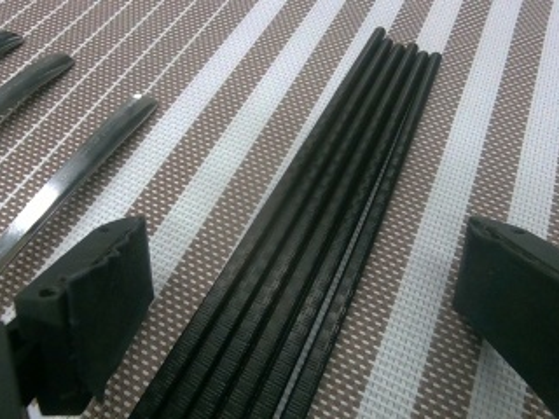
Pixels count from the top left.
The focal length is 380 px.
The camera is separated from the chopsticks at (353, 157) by 11.8 centimetres.
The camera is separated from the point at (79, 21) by 15.4 centimetres.
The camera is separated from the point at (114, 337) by 7.1 centimetres.
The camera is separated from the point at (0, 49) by 14.1 centimetres.
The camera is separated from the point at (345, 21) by 15.2 centimetres.
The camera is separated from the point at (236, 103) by 13.3 centimetres.
